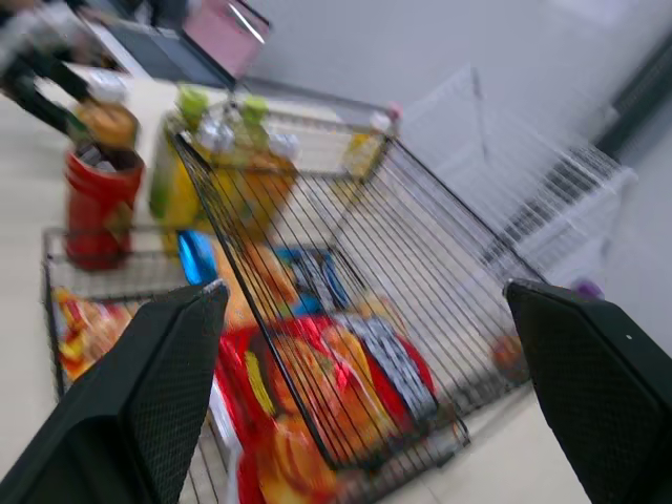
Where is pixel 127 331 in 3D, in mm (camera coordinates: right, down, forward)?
(-37, 13, 72)

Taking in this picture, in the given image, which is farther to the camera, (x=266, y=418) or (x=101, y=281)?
(x=101, y=281)

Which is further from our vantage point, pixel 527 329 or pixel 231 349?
pixel 231 349

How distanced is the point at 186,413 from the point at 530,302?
7.5 centimetres

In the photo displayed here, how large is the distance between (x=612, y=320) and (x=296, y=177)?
1.363 feet

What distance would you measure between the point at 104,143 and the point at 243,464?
28.0 centimetres

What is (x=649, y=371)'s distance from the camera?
61 mm

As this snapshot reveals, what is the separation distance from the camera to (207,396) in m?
0.083

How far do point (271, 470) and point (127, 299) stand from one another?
0.732 ft

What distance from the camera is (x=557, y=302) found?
0.265 ft

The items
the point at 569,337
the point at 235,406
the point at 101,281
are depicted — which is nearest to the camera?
the point at 569,337

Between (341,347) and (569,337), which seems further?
(341,347)

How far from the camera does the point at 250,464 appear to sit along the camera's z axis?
29.1cm

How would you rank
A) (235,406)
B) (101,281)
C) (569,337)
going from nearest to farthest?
(569,337)
(235,406)
(101,281)

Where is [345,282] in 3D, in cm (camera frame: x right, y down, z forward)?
(0.9, 3.3, 50.2)

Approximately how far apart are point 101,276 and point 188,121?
7.17 inches

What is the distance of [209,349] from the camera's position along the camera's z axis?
8.5 cm

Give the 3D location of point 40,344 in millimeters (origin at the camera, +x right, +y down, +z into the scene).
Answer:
(-249, 74, 338)

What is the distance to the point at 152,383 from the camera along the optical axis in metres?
0.062

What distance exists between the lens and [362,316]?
385mm

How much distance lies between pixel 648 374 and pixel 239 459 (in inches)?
11.28

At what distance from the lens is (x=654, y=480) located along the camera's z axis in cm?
6.1

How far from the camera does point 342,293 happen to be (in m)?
0.453
